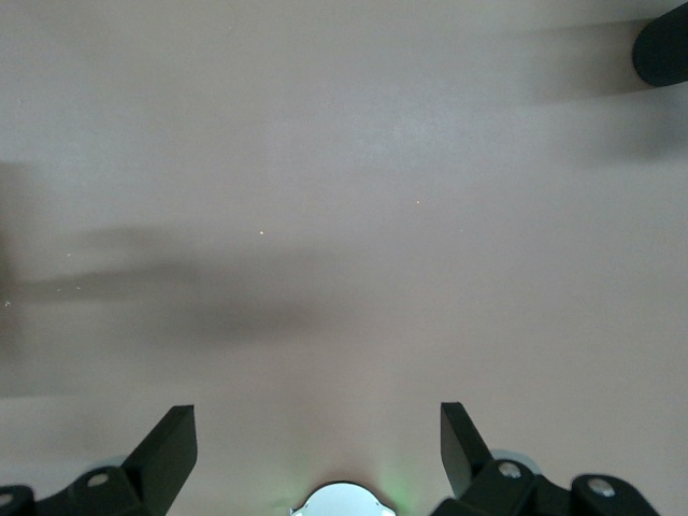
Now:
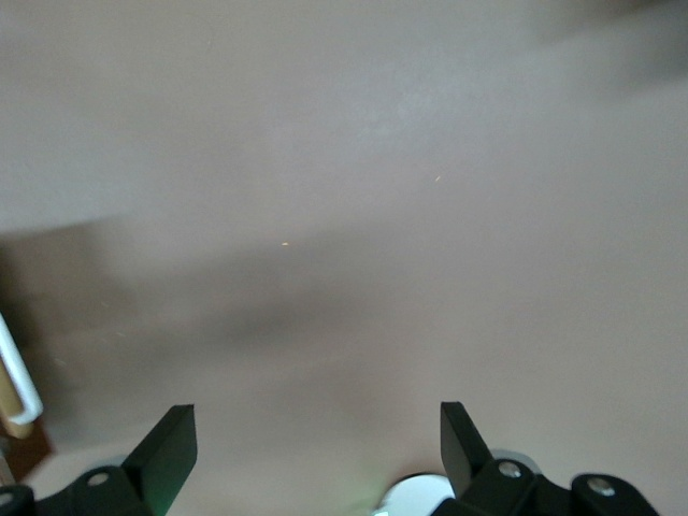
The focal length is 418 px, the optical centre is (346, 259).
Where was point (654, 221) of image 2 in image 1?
[603, 284]
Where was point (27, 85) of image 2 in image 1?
[41, 24]
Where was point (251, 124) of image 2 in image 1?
[253, 112]
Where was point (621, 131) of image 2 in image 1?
[590, 196]
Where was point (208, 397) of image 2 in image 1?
[152, 367]
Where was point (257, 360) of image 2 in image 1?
[210, 340]
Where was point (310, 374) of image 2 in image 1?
[258, 364]
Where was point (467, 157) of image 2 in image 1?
[448, 188]
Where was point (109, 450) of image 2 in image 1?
[38, 403]
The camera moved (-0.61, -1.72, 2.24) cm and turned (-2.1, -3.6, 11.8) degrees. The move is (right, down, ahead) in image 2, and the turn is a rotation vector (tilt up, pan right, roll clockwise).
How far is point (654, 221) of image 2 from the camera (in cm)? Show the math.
Same point in image 1: (603, 284)
Lens distortion: small
Corrected for the turn = (603, 284) rotated by (2.1, 3.6, -11.8) degrees = (639, 211)
Shift in x = 639 - 654 = -15 px
Pixels from centre = 639 - 346 = 293 px
Depth = (focal length * move right - pixels from centre * move ahead) / shift = (418 * (-0.61) - 293 * 2.24) / (-15) = (-254.98 - 656.32) / (-15) = -911.3 / (-15) = 60.8 cm
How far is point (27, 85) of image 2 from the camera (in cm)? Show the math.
Same point in image 1: (41, 24)
Lens distortion: small
Corrected for the turn = (41, 24) rotated by (2.1, 3.6, -11.8) degrees = (33, 78)
Shift in y = 78 - 85 = -7 px, too small to triangulate
Depth by eye ≈ 59.3 cm
